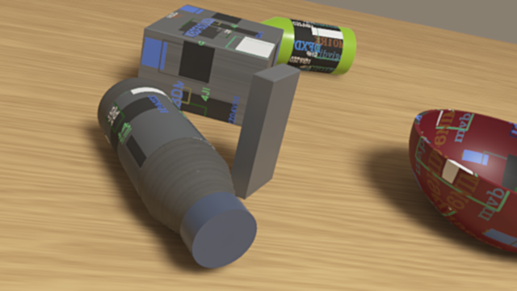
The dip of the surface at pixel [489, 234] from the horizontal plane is 48°.
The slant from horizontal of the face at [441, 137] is 68°.
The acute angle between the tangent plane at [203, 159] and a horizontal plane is 18°.
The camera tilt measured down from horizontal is 25°.
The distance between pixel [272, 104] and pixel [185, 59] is 12 cm.
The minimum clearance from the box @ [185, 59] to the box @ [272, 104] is 6 cm.
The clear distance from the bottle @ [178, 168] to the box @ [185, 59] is 5 cm.
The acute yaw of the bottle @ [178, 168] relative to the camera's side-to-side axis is 61°.
